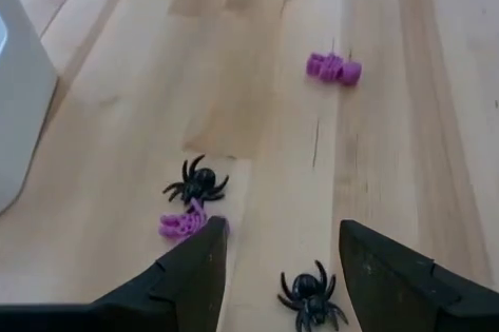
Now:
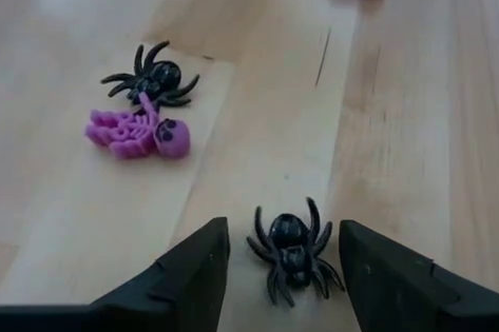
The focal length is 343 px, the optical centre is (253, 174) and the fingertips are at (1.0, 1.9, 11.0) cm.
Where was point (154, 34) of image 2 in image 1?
[189, 143]
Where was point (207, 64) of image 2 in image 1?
[231, 162]
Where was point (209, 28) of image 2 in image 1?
[229, 133]
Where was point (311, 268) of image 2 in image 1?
[324, 310]
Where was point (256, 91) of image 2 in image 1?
[270, 179]
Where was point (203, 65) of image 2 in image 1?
[228, 164]
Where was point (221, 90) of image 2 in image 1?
[244, 182]
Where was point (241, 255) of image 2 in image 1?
[275, 307]
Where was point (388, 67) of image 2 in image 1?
[366, 145]
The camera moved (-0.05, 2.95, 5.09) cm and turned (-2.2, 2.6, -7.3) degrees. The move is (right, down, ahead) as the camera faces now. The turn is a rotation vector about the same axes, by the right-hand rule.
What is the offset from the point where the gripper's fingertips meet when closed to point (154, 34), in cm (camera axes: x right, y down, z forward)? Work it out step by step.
Match in image 1: (189, 143)
Lens distortion: small
With the camera's turn undone = (189, 143) rotated by (2.2, -2.6, 7.3) degrees = (178, 120)
Disparity in y = 120 − 34 = 86 px
Pixels from centre = 120 − 174 = -54 px
Depth = (focal length × move down − pixels from centre × move ahead) ÷ disparity = (343 × 2.95 − (-54) × 5.09) ÷ 86 = (1011.85 − (-274.86)) ÷ 86 = 1286.71 ÷ 86 = 15.0 cm
Right of the camera = (x − centre x) × depth ÷ focal length = (154 − 253) × 15.0 ÷ 343 = -4.3 cm
Down from the camera = (y − centre y) × depth ÷ focal length = (34 − 174) × 15.0 ÷ 343 = -6.1 cm
From the fingertips = (right, down, depth) − fingertips = (-4.3, -6.1, 15.0) − (1.0, 1.9, 11.0) = (-5.3, -8.0, 4.0) cm
If I closed now, would that point be between the fingertips? no
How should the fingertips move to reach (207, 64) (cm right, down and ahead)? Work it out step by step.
Match in image 1: (231, 162)
Lens distortion: small
With the camera's turn undone = (231, 162) rotated by (2.2, -2.6, 7.3) degrees = (218, 145)
Disparity in y = 145 − 64 = 81 px
Pixels from centre = 145 − 174 = -29 px
Depth = (focal length × move down − pixels from centre × move ahead) ÷ disparity = (343 × 2.95 − (-29) × 5.09) ÷ 81 = (1011.85 − (-147.61)) ÷ 81 = 1159.46 ÷ 81 = 14.3 cm
Right of the camera = (x − centre x) × depth ÷ focal length = (207 − 253) × 14.3 ÷ 343 = -1.9 cm
Down from the camera = (y − centre y) × depth ÷ focal length = (64 − 174) × 14.3 ÷ 343 = -4.6 cm
From the fingertips = (right, down, depth) − fingertips = (-1.9, -4.6, 14.3) − (1.0, 1.9, 11.0) = (-2.9, -6.5, 3.3) cm
If I closed now, would that point be between the fingertips? no
